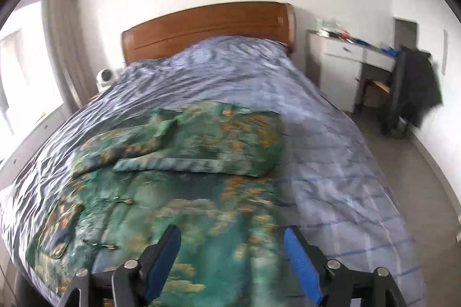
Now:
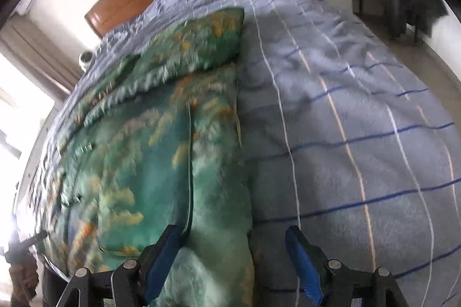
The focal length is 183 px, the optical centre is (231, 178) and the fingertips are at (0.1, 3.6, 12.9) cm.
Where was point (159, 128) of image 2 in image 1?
[219, 223]
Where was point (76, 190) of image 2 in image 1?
[107, 236]
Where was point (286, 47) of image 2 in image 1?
[309, 171]
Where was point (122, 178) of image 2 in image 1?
[181, 253]
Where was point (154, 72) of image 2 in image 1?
[206, 161]
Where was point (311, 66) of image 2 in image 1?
[326, 196]
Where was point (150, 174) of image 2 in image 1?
[211, 257]
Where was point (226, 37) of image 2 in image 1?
[271, 151]
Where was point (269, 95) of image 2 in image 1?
[297, 215]
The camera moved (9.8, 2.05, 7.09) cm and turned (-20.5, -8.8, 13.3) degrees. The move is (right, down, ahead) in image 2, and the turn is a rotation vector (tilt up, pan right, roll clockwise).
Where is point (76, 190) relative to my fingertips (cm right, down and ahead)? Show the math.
Match in image 1: (107, 236)
Lens distortion: too large to triangulate
Depth ≈ 19.5 cm
Right of the camera ≈ -22.7 cm
Down from the camera ≈ 1.7 cm
Offset = (right, down, depth) − fingertips = (-22.7, 1.7, 19.5) − (0.1, 3.6, 12.9) = (-22.8, -1.9, 6.6) cm
Would the fingertips close on that exact spot? no
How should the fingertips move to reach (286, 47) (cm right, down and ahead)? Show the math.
Match in image 1: (309, 171)
Lens distortion: too large to triangulate
Depth ≈ 18.8 cm
Right of the camera ≈ 7.3 cm
Down from the camera ≈ -17.3 cm
Offset = (right, down, depth) − fingertips = (7.3, -17.3, 18.8) − (0.1, 3.6, 12.9) = (7.2, -20.9, 5.9) cm
Would the fingertips close on that exact spot? no
